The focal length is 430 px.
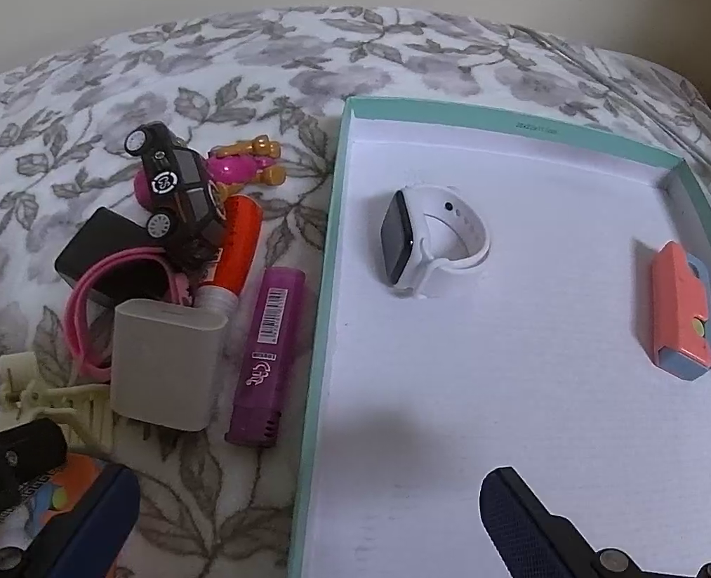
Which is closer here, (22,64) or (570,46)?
(570,46)

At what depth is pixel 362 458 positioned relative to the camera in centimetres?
15.8

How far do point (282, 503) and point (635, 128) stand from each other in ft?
1.20

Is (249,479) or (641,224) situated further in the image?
(641,224)

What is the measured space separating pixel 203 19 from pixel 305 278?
1.205ft

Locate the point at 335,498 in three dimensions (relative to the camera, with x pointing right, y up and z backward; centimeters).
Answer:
(-0.6, -7.9, -14.9)

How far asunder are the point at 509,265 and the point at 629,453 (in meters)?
0.11

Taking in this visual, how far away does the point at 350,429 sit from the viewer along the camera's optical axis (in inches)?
6.46

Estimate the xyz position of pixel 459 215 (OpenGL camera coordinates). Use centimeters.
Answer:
(5.2, 3.7, -21.0)

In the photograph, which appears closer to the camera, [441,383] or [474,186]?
[441,383]

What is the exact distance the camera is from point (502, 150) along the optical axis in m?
0.25

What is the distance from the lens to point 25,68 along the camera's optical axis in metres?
0.39

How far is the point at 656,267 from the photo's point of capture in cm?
19.7

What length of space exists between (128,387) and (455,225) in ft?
0.55

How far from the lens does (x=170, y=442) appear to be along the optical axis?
0.16 metres

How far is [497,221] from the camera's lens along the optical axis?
0.22m

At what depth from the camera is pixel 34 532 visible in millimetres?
133

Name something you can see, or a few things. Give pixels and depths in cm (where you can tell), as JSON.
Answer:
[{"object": "teal-rimmed white cardboard tray", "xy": [320, 341], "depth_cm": 15.4}, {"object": "white smartwatch", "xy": [429, 239]}]
